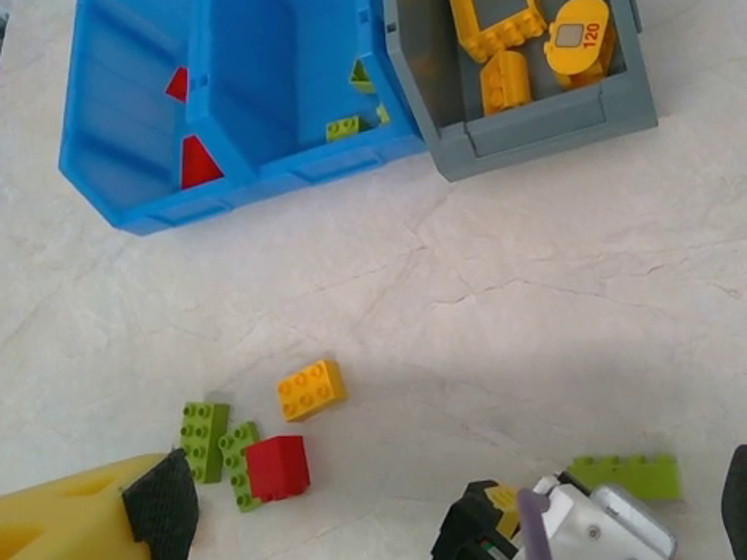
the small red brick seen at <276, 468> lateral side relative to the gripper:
Left.
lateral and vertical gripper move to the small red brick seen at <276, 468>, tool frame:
13 centimeters left; 27 centimeters down.
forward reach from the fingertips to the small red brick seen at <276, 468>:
27 centimeters.
